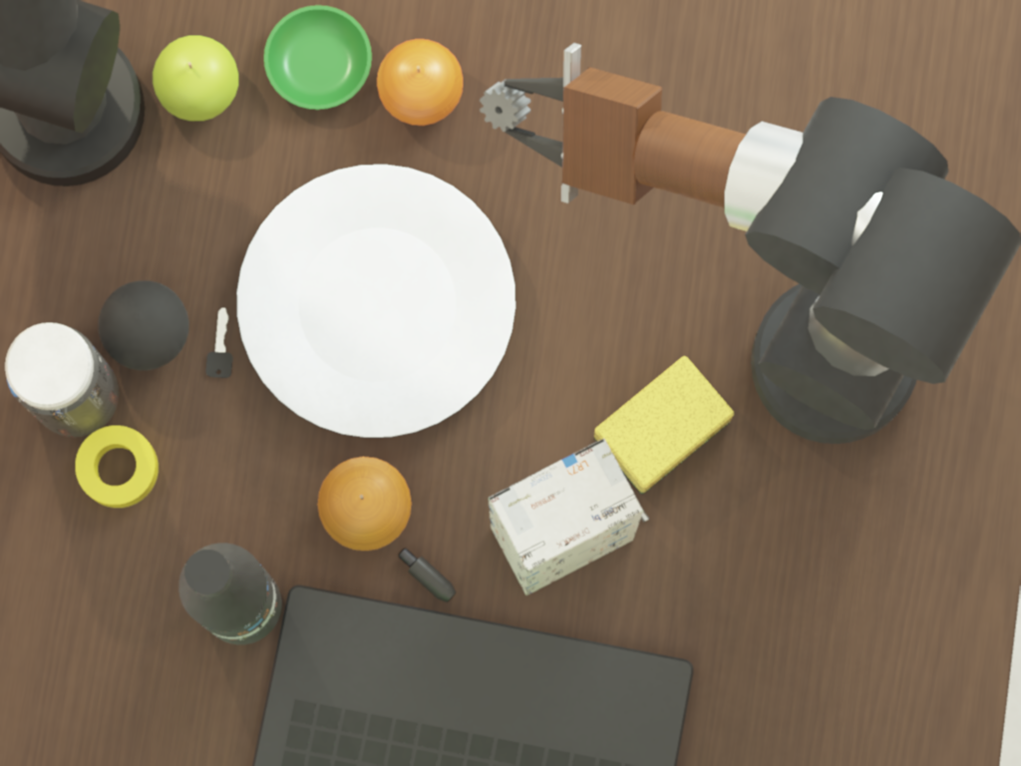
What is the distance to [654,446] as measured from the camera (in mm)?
2040

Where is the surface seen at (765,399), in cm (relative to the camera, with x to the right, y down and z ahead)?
(19.0, 1.2, 205.7)

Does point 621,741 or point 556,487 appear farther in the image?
point 621,741

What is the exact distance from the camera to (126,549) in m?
2.063

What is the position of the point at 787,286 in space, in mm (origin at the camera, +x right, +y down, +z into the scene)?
(210, -73, 2096)

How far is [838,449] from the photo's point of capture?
2075mm

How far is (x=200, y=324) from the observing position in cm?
209.2

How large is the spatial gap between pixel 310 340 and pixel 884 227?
21.24 inches

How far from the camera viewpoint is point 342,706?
79.94 inches

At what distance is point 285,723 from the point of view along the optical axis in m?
2.028

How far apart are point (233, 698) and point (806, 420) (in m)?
0.470

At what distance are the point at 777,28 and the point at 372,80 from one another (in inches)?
12.38

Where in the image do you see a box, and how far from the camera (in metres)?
(564, 516), 1.892 metres

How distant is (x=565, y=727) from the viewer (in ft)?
6.652

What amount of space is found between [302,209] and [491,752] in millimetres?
431

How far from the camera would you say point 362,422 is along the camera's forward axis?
6.761 ft

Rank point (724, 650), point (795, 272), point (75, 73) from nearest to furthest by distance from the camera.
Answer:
point (795, 272) → point (75, 73) → point (724, 650)

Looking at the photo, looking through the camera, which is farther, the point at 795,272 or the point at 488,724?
the point at 488,724

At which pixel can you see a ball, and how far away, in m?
(143,325), 2.025 m
